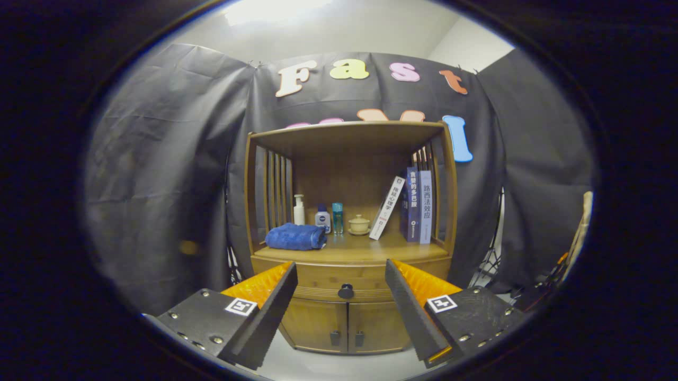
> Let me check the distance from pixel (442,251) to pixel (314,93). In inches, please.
39.9 in
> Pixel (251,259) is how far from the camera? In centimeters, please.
40.2 cm
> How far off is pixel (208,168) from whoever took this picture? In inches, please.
25.2 in
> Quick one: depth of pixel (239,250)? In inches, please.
29.7 in
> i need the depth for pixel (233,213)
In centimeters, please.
75.2 cm
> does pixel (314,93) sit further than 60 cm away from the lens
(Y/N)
Y
